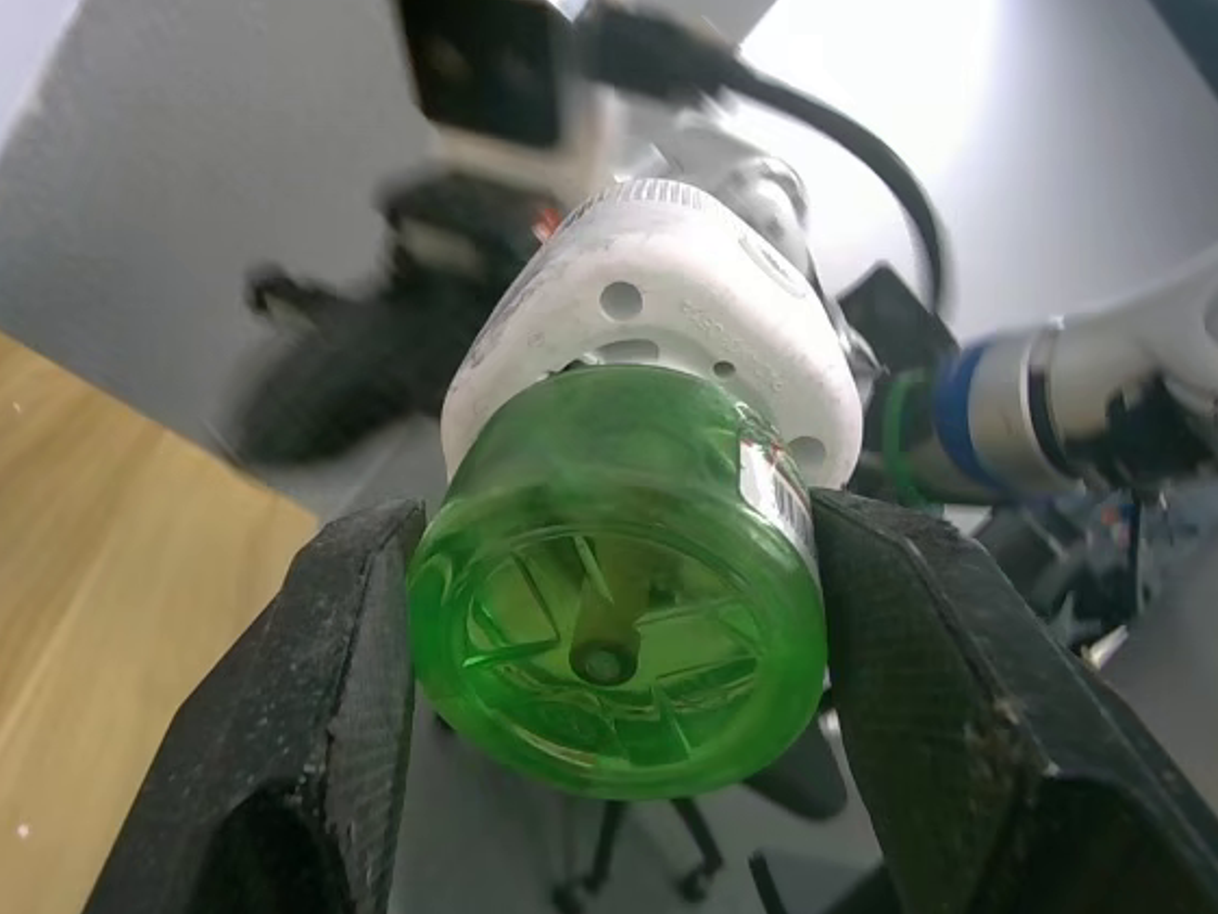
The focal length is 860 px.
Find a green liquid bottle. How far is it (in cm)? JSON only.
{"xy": [619, 613], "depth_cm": 8.7}
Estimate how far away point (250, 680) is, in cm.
6.6
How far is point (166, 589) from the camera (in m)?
0.40
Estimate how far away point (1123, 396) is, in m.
0.26
